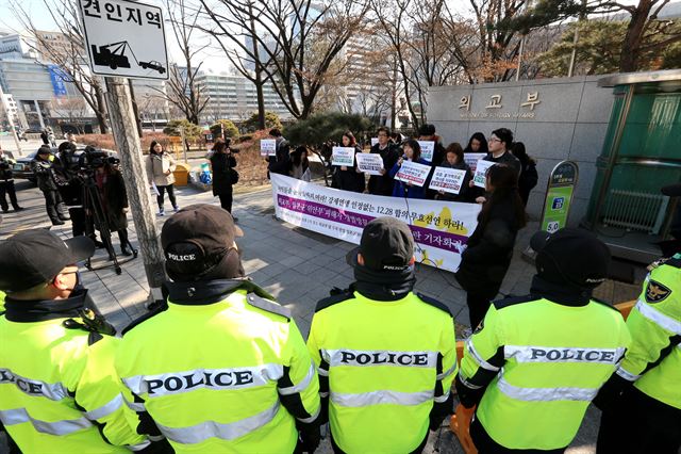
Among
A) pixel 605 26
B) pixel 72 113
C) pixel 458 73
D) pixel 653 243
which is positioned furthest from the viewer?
pixel 72 113

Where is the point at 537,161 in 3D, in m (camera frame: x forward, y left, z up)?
(7.91, -4.73, 1.57)

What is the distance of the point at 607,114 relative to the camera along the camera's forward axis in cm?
687

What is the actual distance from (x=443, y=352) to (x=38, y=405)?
1.81m

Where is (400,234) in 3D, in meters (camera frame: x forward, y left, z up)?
(1.48, -0.27, -0.04)

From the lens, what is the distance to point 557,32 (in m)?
15.6

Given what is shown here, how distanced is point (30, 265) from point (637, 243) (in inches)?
308

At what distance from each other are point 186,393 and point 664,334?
231 centimetres

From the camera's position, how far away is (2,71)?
6800 centimetres

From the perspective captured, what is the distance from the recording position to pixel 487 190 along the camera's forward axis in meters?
2.98

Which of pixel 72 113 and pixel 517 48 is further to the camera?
pixel 72 113

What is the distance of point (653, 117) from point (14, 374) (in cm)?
849

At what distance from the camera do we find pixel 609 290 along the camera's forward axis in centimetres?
471

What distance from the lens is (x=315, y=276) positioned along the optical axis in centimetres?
523

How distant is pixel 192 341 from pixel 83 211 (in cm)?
647

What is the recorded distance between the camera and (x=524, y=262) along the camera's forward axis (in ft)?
18.5

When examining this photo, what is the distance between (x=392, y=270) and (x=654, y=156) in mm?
7031

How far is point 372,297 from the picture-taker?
4.88ft

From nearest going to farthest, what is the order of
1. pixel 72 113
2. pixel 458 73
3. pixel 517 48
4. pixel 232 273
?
1. pixel 232 273
2. pixel 517 48
3. pixel 458 73
4. pixel 72 113

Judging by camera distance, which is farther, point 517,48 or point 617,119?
point 517,48

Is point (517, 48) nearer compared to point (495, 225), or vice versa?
point (495, 225)

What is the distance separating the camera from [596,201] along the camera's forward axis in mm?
6207

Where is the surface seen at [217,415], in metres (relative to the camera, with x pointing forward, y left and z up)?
(1.32, 0.49, -0.75)
